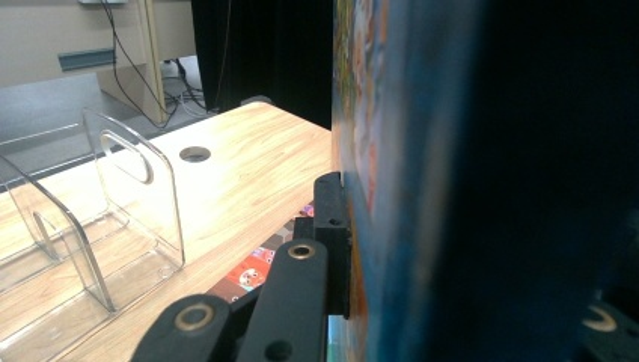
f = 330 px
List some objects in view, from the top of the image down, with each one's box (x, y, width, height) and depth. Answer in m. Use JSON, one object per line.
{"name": "black curtain", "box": [191, 0, 141, 128], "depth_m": 1.635}
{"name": "clear acrylic bookend", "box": [83, 110, 101, 199], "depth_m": 0.379}
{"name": "clear acrylic bookend", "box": [0, 155, 115, 207], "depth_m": 0.315}

